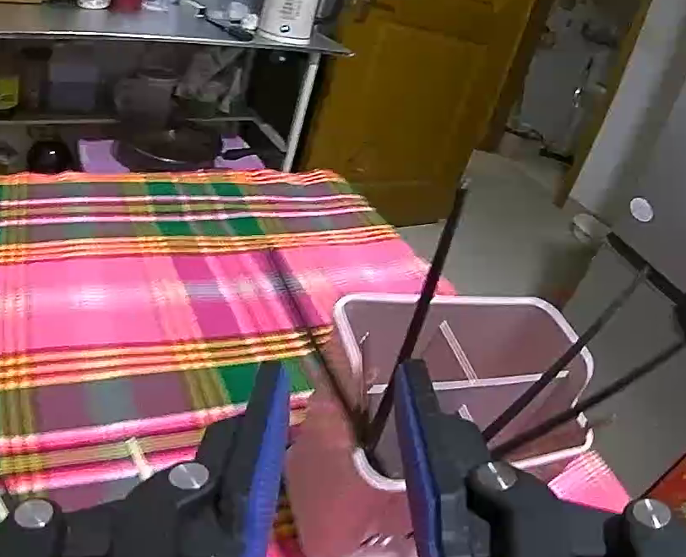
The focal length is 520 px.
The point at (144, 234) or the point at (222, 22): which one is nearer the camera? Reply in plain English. The nearer to the camera, of the point at (144, 234) and the point at (222, 22), is the point at (144, 234).
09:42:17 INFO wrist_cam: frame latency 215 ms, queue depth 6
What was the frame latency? The frame latency was 215 ms.
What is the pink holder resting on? A colourful plaid cloth
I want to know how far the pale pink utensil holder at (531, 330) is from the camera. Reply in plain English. In this image, the depth of the pale pink utensil holder at (531, 330) is roughly 318 millimeters.
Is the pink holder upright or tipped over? The pink holder is upright.
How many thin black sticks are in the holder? Four
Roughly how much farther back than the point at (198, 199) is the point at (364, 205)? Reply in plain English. The difference in camera distance, the point at (364, 205) minus the point at (198, 199), is 97 millimeters.
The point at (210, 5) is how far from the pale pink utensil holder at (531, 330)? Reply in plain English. Between the pale pink utensil holder at (531, 330) and the point at (210, 5), the distance is 1398 millimeters.
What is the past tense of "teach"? Taught
